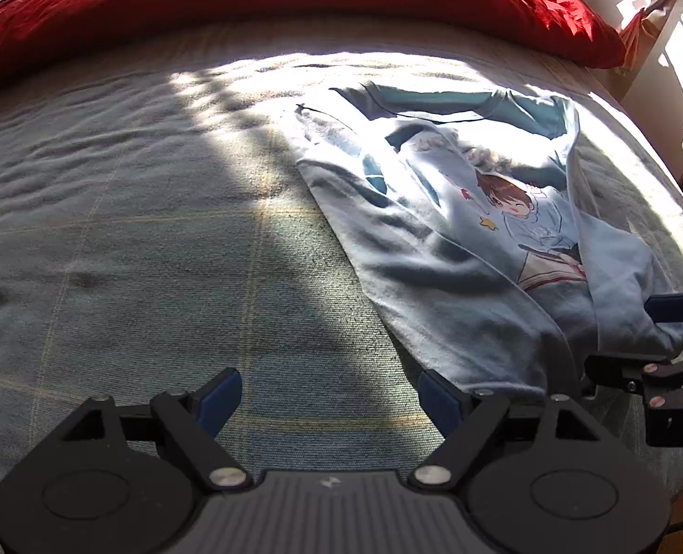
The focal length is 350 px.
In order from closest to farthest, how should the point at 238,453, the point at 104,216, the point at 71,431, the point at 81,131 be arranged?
the point at 71,431, the point at 238,453, the point at 104,216, the point at 81,131

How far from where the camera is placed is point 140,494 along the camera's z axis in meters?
0.048

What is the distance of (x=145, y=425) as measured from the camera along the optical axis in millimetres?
78

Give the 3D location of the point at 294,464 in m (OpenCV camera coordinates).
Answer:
(-0.026, 0.106, 0.176)

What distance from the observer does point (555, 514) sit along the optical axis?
43 mm

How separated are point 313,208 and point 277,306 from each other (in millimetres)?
85

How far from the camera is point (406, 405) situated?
0.199 meters

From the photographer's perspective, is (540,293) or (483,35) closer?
(540,293)

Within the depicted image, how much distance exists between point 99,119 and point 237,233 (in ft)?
0.962

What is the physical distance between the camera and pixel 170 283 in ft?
0.734

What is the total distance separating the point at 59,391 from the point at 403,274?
0.248m

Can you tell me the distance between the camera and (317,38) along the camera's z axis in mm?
442

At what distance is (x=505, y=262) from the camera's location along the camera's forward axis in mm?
193

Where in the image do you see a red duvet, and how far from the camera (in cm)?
[287,0], 45.6 cm

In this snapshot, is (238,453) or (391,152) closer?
(238,453)

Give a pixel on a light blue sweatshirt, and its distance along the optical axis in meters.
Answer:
[451, 257], 0.201 meters

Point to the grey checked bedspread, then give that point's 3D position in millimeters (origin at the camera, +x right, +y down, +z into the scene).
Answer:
(147, 257), at (-145, -16, 232)

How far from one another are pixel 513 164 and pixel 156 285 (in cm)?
32.8

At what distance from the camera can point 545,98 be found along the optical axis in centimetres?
34.4

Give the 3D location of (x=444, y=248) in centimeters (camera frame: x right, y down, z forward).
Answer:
(6.2, -1.8, 20.3)
